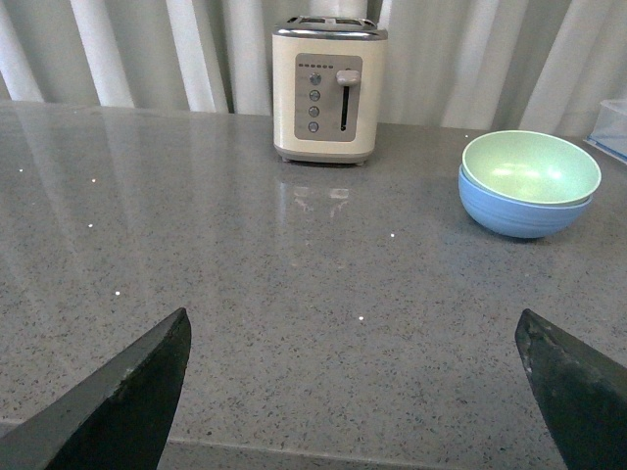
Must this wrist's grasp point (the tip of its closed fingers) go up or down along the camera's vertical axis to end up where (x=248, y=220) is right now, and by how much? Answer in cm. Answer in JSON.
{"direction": "up", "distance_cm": 4.4}

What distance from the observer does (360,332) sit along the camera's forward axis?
299 mm

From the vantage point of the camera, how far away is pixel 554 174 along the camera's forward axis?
444 millimetres

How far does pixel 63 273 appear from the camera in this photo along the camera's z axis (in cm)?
34.8

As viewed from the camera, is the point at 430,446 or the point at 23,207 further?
the point at 23,207

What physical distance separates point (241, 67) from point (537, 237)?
23.37 inches

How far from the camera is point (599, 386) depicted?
74 mm

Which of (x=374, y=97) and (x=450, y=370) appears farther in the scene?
(x=374, y=97)

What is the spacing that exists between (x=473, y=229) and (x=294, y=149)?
0.268m

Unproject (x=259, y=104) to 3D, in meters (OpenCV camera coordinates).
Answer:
(-0.107, -0.270, 0.772)

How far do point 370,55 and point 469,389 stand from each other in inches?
15.99

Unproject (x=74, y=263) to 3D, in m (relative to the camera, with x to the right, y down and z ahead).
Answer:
(-0.222, 0.021, 0.362)

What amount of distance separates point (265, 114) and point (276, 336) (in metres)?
0.606

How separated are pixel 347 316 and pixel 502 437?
132 millimetres

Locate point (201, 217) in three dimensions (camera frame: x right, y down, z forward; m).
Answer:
(-0.127, -0.026, 0.446)

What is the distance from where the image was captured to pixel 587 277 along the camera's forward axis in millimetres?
374

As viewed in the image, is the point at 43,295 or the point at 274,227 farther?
the point at 274,227

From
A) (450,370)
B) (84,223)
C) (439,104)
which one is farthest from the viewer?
(439,104)

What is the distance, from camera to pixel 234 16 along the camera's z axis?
69.2cm

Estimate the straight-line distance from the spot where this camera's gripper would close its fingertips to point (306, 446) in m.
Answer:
0.150

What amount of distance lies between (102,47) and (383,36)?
0.555 metres

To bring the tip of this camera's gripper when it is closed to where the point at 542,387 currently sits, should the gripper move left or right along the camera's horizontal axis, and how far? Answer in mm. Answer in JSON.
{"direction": "right", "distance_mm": 44}

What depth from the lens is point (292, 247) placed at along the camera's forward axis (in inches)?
15.77

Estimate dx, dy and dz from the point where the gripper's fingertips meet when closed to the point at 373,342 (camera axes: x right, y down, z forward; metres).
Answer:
(0.036, 0.054, 0.189)

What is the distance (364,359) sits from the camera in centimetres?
27.5

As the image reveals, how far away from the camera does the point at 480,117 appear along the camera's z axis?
0.742 metres

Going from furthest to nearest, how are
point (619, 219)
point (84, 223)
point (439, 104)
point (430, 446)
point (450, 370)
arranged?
point (439, 104) > point (619, 219) > point (84, 223) > point (450, 370) > point (430, 446)
